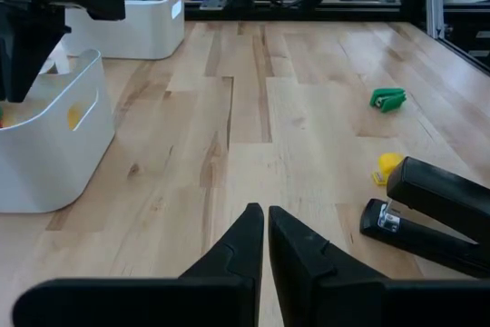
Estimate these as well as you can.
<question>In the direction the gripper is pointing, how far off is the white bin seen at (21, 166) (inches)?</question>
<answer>About 3.2in</answer>
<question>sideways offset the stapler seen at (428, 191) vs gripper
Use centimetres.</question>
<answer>10.4cm to the right</answer>
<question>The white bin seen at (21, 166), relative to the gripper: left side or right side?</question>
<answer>Left</answer>
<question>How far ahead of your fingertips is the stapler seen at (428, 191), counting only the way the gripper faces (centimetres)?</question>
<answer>About 6.4cm</answer>
